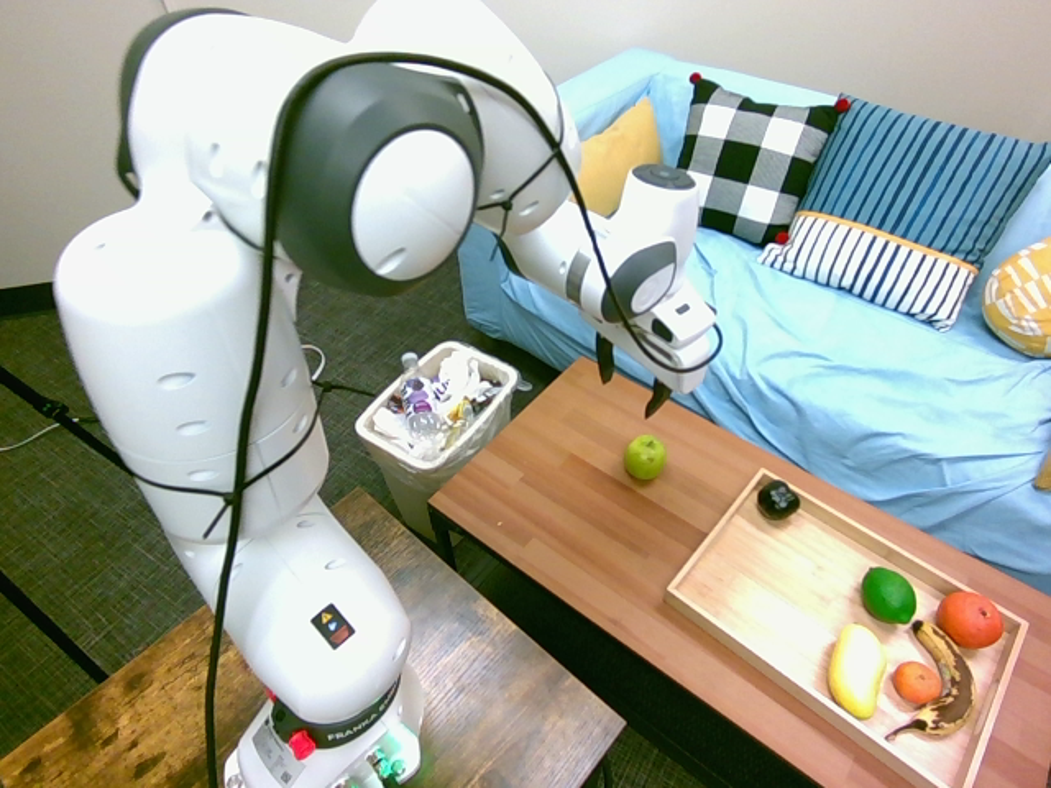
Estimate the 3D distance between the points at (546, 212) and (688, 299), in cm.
33.2
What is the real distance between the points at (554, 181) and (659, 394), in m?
0.452
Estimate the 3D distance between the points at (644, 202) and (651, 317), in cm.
14.6
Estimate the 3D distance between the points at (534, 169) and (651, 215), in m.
0.247
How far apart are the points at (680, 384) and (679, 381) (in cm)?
0.4
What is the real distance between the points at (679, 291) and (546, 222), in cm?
18.6
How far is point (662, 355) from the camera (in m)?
0.796
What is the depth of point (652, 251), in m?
0.649
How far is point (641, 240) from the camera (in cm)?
64.8
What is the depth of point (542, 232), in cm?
67.9
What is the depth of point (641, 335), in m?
0.815
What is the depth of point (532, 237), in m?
0.683
